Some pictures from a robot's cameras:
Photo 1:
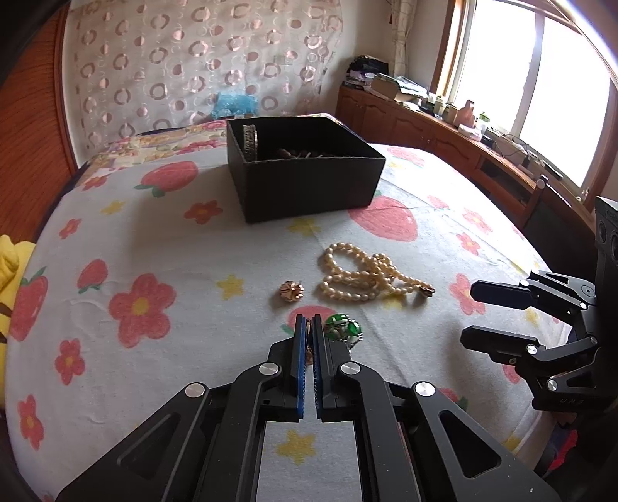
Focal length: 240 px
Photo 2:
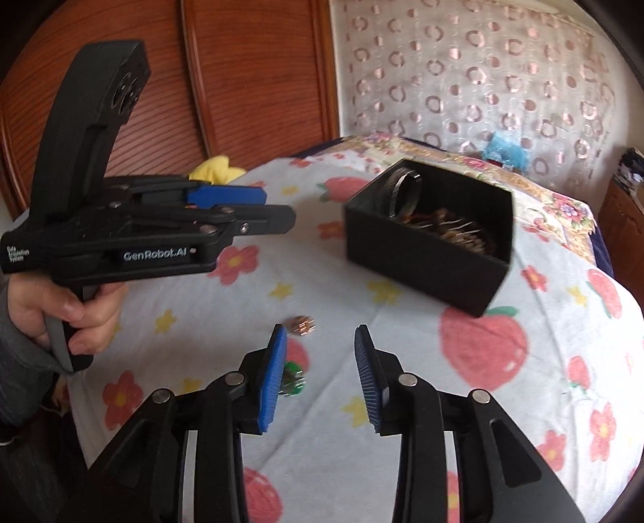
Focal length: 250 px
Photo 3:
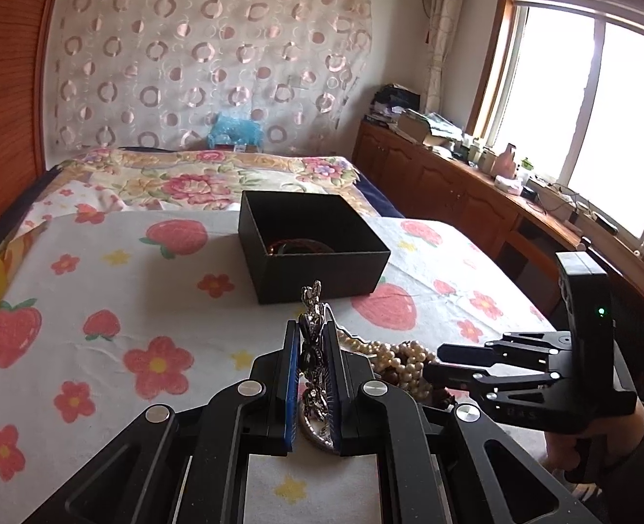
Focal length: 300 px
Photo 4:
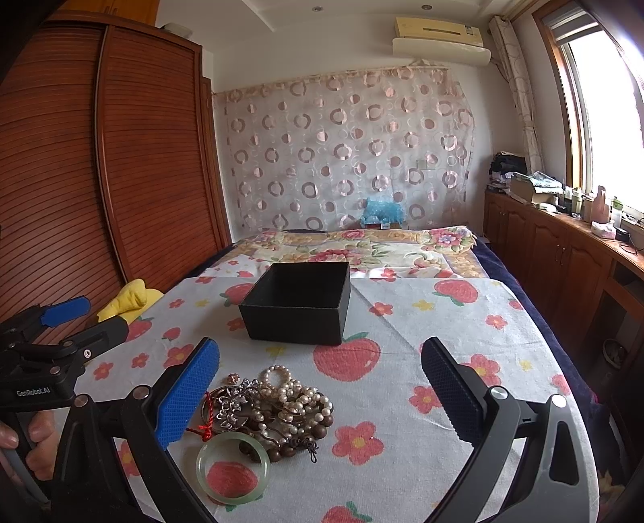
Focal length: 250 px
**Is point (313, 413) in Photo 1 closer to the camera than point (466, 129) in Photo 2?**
Yep.

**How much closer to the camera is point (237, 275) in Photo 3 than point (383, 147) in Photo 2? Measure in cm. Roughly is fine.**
86 cm.

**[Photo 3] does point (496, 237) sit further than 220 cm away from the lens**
Nope.

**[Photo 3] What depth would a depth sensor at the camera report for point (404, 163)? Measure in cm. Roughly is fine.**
186 cm.

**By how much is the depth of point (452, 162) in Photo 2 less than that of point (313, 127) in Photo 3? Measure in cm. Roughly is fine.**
105 cm.

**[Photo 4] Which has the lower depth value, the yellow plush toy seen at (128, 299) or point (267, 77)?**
The yellow plush toy seen at (128, 299).

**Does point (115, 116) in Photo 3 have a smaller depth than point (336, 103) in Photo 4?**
Yep.

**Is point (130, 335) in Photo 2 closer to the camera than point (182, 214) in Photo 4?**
Yep.

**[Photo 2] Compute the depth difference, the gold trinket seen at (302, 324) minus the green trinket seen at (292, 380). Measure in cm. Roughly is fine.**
3 cm.

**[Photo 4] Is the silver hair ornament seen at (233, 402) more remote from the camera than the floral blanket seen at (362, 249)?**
Nope.

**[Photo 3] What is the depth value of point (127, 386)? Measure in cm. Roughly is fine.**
17 cm.

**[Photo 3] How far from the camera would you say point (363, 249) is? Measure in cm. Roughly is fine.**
33 cm.

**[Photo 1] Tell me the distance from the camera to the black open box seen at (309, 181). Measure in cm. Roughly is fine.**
18 cm.

